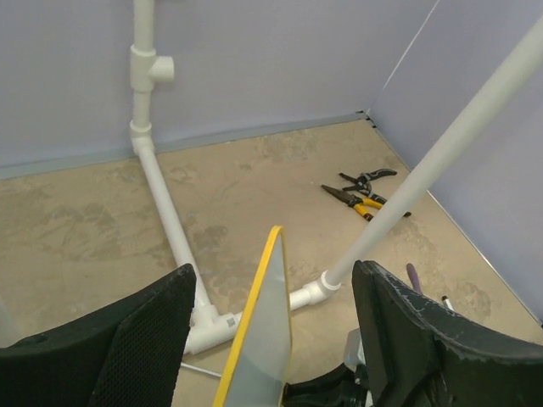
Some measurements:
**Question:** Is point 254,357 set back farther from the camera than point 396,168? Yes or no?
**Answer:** No

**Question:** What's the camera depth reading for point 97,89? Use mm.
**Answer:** Estimated at 557 mm.

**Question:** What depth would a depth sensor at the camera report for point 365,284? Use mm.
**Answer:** I'd say 127 mm.

